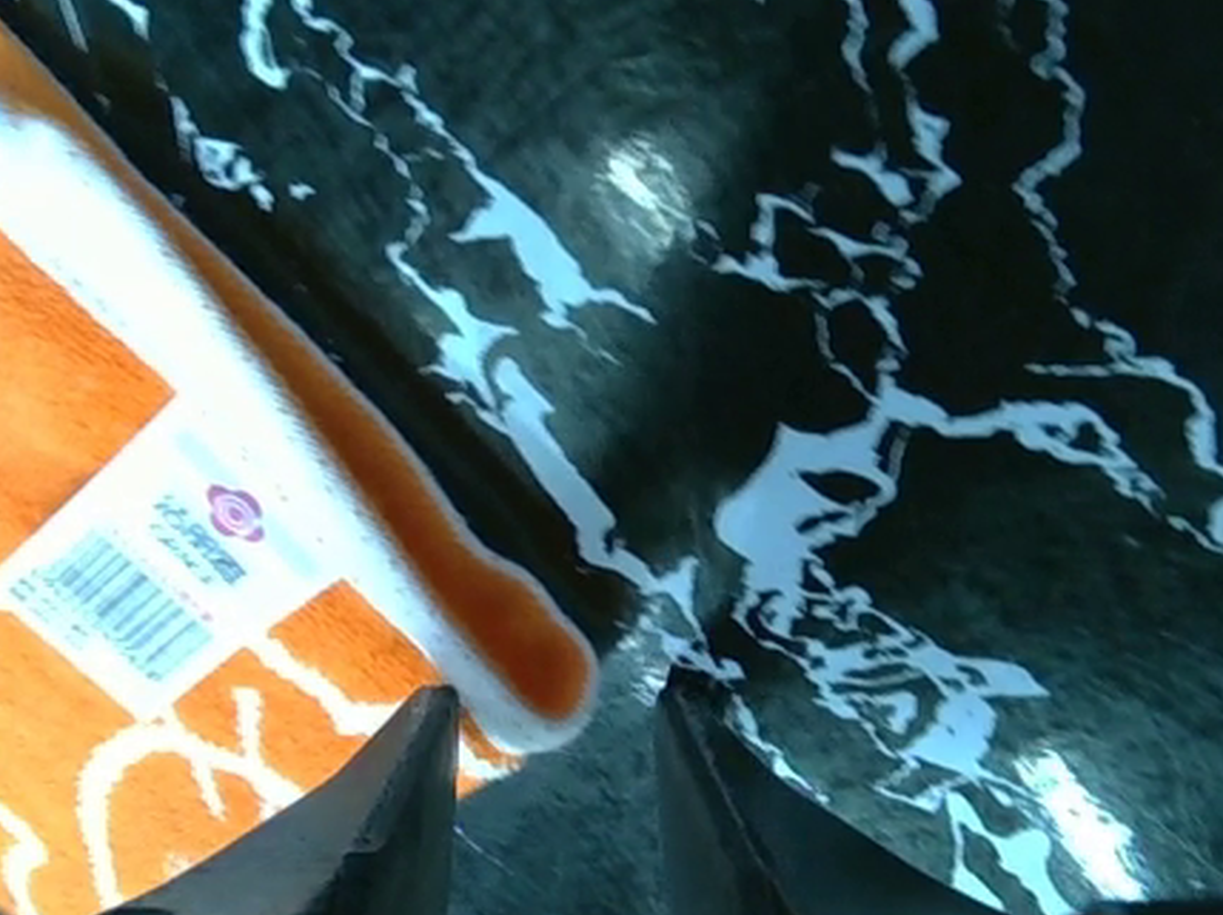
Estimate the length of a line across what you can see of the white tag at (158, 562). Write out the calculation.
Real size ≈ 3.1 cm
Endpoints: (86, 487), (240, 648)
Size in the image = √((240 - 86)² + (648 - 487)²) = 223 px
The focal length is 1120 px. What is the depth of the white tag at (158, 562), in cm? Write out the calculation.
Distance = focal length · real size / size in the image = 1120 · 3.1 / 223 = 15.6 cm
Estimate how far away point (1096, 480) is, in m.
0.110
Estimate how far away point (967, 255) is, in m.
0.102
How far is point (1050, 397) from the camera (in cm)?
10.7
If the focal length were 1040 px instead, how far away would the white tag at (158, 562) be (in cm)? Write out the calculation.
Distance = focal length · real size / size in the image = 1040 · 3.1 / 223 = 14.5 cm
